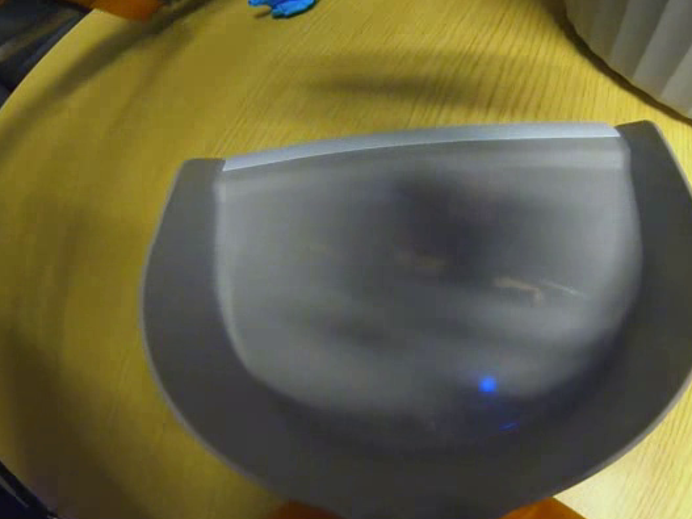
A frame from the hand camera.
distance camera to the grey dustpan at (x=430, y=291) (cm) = 14.5
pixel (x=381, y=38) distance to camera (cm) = 20.0
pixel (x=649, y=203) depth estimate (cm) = 12.1
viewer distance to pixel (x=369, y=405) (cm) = 13.8
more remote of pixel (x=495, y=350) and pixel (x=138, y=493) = pixel (x=138, y=493)
